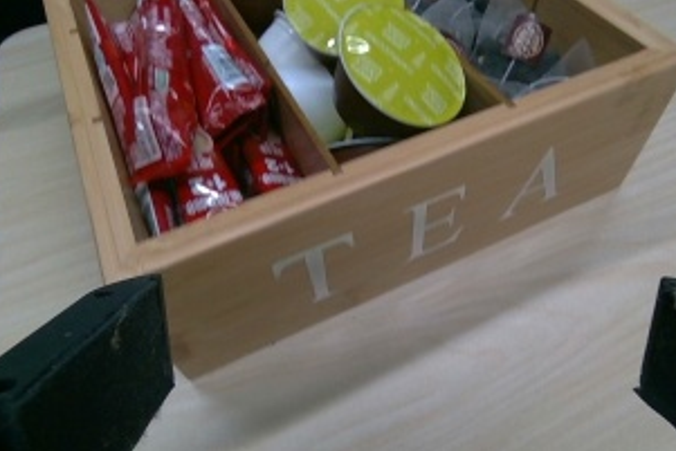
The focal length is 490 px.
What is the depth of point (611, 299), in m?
0.212
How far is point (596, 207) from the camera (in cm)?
24.1
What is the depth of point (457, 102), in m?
0.186
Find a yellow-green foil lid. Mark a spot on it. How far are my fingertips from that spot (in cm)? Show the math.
Where the fingertips would meet: at (403, 299), depth ≈ 11.4 cm
Yellow-green foil lid: at (398, 59), depth ≈ 17.9 cm
Forward = object depth - fingertip depth = 17.9 - 11.4 = 6.5 cm
Right of the fingertips ≈ 0.4 cm
Down from the fingertips ≈ -8.4 cm
Straight-line distance = √(forward² + right² + down²) = √(6.5² + 0.4² + (-8.4)²) = 10.6 cm
